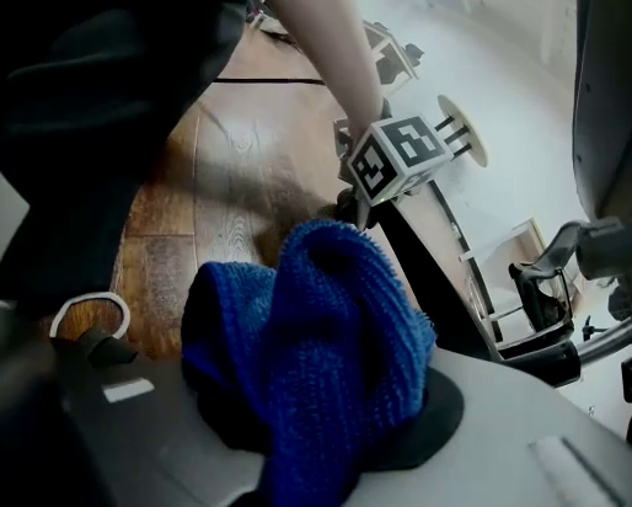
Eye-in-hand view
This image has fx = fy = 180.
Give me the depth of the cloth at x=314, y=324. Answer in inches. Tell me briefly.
From the viewpoint of this photo, the cloth at x=314, y=324 is 2.5 inches away.

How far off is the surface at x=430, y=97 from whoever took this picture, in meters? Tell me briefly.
Relative to the camera, the surface at x=430, y=97 sits at a depth of 1.837 meters.

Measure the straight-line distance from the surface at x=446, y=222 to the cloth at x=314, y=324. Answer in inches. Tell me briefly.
Taking depth into account, the surface at x=446, y=222 and the cloth at x=314, y=324 are 97.1 inches apart.

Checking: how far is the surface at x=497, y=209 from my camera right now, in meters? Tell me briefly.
The camera sees the surface at x=497, y=209 at a depth of 1.674 meters.

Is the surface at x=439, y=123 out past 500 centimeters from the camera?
No.

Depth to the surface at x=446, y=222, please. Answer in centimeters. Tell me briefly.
The surface at x=446, y=222 has a depth from the camera of 191.0 centimeters.

